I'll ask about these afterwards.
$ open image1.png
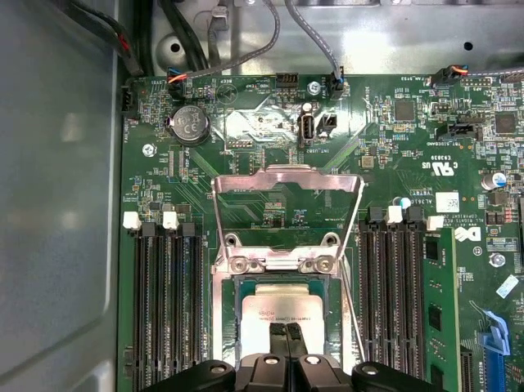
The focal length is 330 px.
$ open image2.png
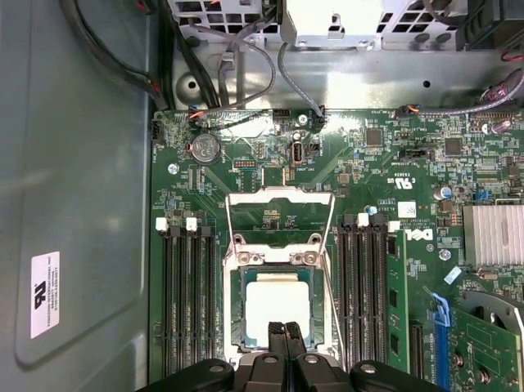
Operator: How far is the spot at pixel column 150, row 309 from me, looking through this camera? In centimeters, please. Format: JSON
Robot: {"result_cm": 22.9}
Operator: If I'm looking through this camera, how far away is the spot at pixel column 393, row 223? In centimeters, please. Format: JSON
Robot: {"result_cm": 21.3}
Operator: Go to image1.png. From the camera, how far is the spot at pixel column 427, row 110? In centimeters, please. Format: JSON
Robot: {"result_cm": 18.6}
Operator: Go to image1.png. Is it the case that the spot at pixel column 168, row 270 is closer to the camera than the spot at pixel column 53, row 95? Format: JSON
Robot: {"result": false}
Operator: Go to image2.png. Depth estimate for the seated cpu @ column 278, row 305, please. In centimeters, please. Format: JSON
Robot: {"result_cm": 21.9}
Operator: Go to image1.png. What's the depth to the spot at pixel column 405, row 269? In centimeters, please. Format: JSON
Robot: {"result_cm": 17.6}
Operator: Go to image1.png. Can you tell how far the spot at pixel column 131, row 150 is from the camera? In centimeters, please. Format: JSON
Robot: {"result_cm": 18.5}
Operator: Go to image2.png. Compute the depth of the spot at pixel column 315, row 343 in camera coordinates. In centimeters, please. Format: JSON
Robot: {"result_cm": 22.5}
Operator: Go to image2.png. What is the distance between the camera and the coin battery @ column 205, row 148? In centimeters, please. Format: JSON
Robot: {"result_cm": 23.1}
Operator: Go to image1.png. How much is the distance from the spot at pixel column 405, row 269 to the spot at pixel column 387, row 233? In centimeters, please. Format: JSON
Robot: {"result_cm": 2.2}
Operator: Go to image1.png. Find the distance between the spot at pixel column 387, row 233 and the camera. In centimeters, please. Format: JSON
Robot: {"result_cm": 17.5}
